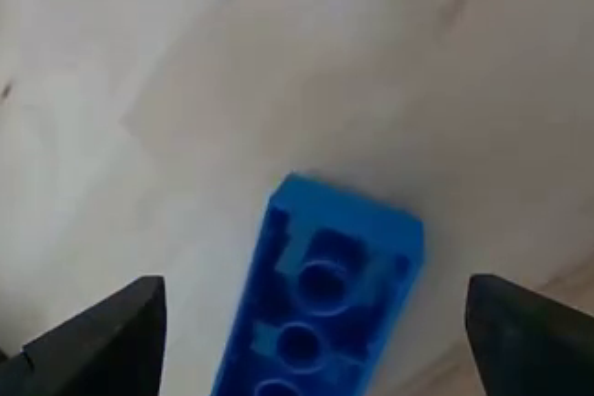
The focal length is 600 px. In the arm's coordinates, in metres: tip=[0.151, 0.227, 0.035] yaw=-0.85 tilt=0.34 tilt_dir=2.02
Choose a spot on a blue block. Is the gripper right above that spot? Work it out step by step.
Blue block: at (338, 252)
Spot straight below the gripper: (334, 274)
Offset right in the image ≈ 0.000 m
Offset up in the image ≈ 0.005 m
Image right, in the arm's axes = (cos(yaw), sin(yaw)) = (cos(-0.85), sin(-0.85)) = (0.660, -0.751)
Image up, in the arm's axes = (-sin(yaw), cos(yaw)) = (0.751, 0.660)
Move = offset right × image right + offset up × image up = 0.000 × (0.660, -0.751) + 0.005 × (0.751, 0.660) = (0.004, 0.003) m
Goal = tip + move = (0.151, 0.227) + (0.004, 0.003) = (0.155, 0.230) m
Length of the move = √(0.004² + 0.003²) = 0.005 m
Lined up (within 0.02 m)? 0.005 < 0.02, so yes
